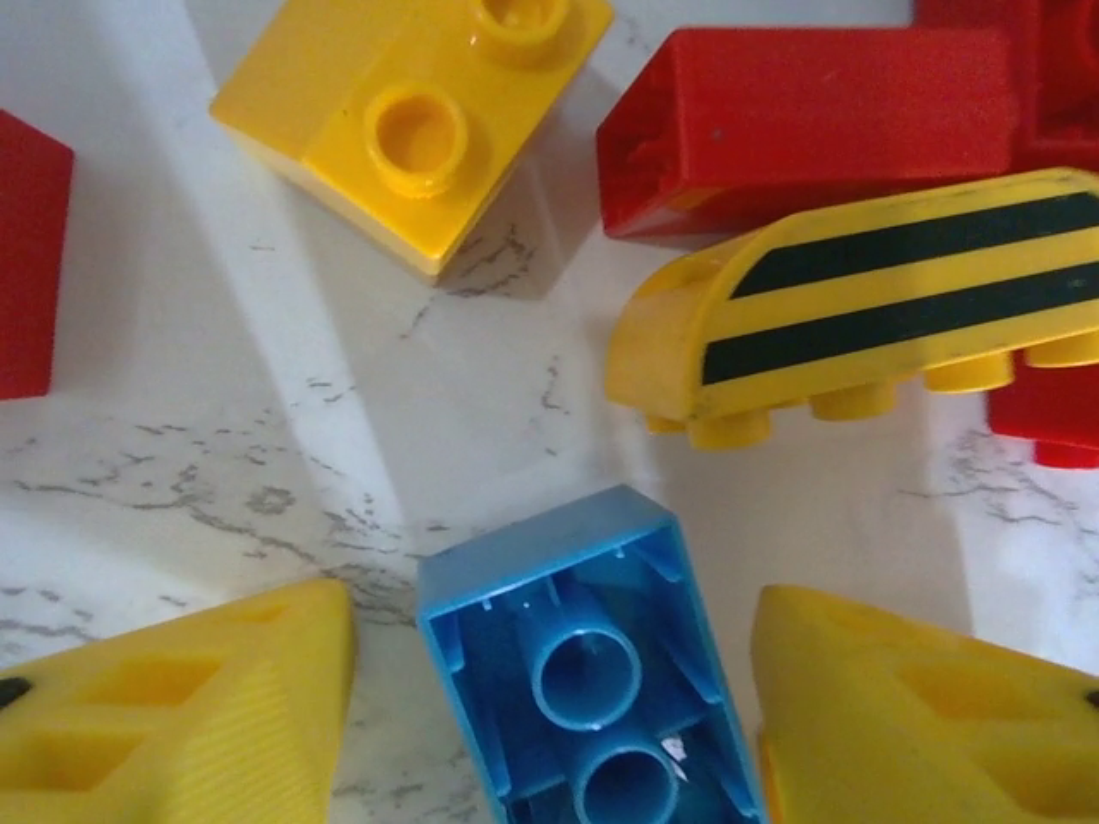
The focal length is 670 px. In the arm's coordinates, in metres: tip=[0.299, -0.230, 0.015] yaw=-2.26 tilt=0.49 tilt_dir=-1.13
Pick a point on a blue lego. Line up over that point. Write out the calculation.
Blue lego: pixel (593, 687)
Spot straight below the gripper: (553, 618)
Offset right in the picture ≈ 0.002 m
Offset up in the picture ≈ -0.004 m
Picture right, in the arm's axes = (cos(yaw), sin(yaw)) = (cos(-2.26), sin(-2.26)) = (-0.636, -0.772)
Picture up, in the arm's axes = (-sin(yaw), cos(yaw)) = (0.772, -0.636)
Move = offset right * picture right + offset up * picture up = 0.002 * (-0.636, -0.772) + (-0.004) * (0.772, -0.636) = (-0.004, 0.001) m
Target = tip + move = (0.299, -0.230) + (-0.004, 0.001) = (0.295, -0.229) m
Distance to move = sqrt((-0.004)^2 + 0.001^2) = 0.004 m
Lined up already (within 0.02 m)? 0.004 < 0.02, so yes
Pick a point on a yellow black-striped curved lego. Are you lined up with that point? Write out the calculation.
Yellow black-striped curved lego: pixel (876, 309)
Spot straight below the gripper: (553, 618)
Offset right in the picture ≈ 0.029 m
Offset up in the picture ≈ 0.042 m
Picture right, in the arm's axes = (cos(yaw), sin(yaw)) = (cos(-2.26), sin(-2.26)) = (-0.636, -0.772)
Picture up, in the arm's axes = (-sin(yaw), cos(yaw)) = (0.772, -0.636)
Move = offset right * picture right + offset up * picture up = 0.029 * (-0.636, -0.772) + 0.042 * (0.772, -0.636) = (0.014, -0.049) m
Target = tip + move = (0.299, -0.230) + (0.014, -0.049) = (0.313, -0.279) m
Distance to move = sqrt(0.014^2 + (-0.049)^2) = 0.051 m
Lined up (within 0.02 m)? 0.051 >= 0.02, so no
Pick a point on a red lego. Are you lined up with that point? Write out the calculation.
Red lego: pixel (799, 121)
Spot straight below the gripper: (553, 618)
Offset right in the picture ≈ 0.020 m
Offset up in the picture ≈ 0.061 m
Picture right, in the arm's axes = (cos(yaw), sin(yaw)) = (cos(-2.26), sin(-2.26)) = (-0.636, -0.772)
Picture up, in the arm's axes = (-sin(yaw), cos(yaw)) = (0.772, -0.636)
Move = offset right * picture right + offset up * picture up = 0.020 * (-0.636, -0.772) + 0.061 * (0.772, -0.636) = (0.034, -0.054) m
Target = tip + move = (0.299, -0.230) + (0.034, -0.054) = (0.333, -0.284) m
Distance to move = sqrt(0.034^2 + (-0.054)^2) = 0.064 m
Lined up (within 0.02 m)? 0.064 >= 0.02, so no
